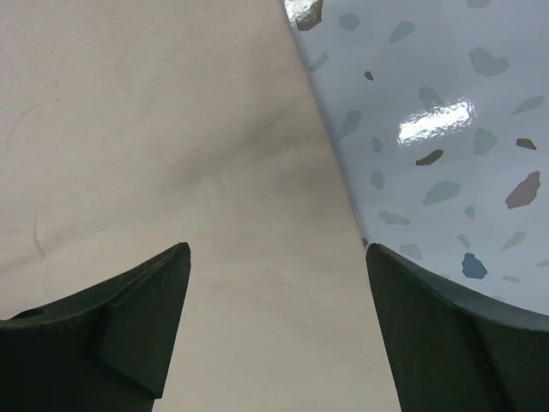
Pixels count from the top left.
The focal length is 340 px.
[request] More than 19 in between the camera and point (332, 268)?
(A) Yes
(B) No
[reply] B
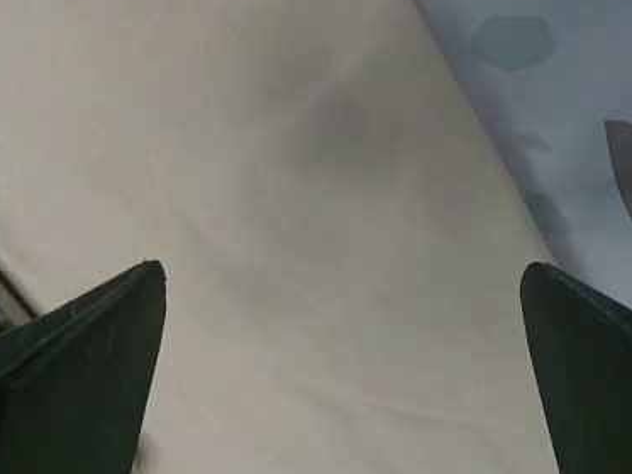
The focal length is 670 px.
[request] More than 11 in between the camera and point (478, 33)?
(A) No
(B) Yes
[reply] A
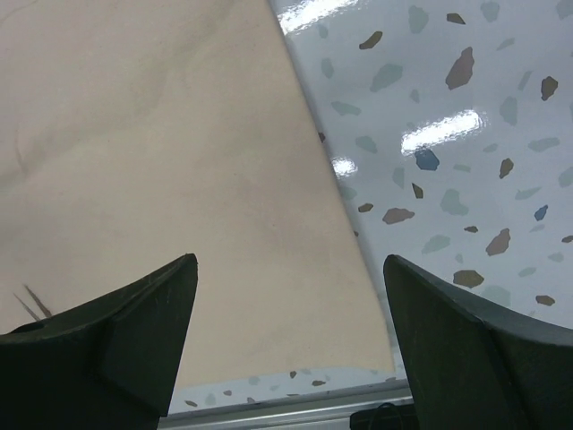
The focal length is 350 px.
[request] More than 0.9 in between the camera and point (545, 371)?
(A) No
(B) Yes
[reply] B
